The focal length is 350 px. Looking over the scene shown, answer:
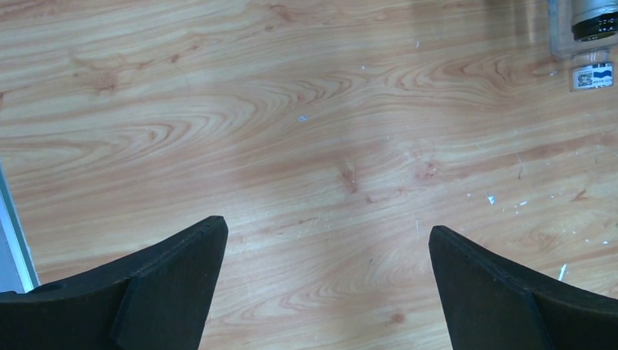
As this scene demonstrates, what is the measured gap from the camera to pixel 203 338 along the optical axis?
0.375m

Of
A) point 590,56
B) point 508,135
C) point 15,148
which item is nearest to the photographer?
point 590,56

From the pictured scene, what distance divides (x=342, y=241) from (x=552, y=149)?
0.268m

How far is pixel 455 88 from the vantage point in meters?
0.378

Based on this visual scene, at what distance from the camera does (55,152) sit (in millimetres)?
348

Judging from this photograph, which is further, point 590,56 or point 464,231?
point 464,231

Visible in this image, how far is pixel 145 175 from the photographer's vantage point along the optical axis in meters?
0.357

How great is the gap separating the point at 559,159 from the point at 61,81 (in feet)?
1.752

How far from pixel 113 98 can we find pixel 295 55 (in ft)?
0.594

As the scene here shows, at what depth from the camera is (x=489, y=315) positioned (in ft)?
0.286

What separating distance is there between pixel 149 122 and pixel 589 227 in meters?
0.513

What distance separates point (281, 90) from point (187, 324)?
0.283m

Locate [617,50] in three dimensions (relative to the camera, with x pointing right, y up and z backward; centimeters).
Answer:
(36.1, 14.5, -39.1)

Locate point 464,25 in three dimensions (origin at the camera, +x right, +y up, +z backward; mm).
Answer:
(168, 161, -373)

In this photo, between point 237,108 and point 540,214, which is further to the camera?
point 540,214

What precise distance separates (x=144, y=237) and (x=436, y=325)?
0.334 metres

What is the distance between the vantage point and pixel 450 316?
0.383 ft

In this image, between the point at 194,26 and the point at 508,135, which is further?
the point at 508,135

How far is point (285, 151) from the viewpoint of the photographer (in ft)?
1.204

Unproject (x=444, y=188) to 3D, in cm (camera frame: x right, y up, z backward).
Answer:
(15.2, -1.6, -38.6)

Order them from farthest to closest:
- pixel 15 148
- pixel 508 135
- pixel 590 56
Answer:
pixel 508 135 → pixel 15 148 → pixel 590 56

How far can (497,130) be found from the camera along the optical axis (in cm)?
38.6

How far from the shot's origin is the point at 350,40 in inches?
14.33
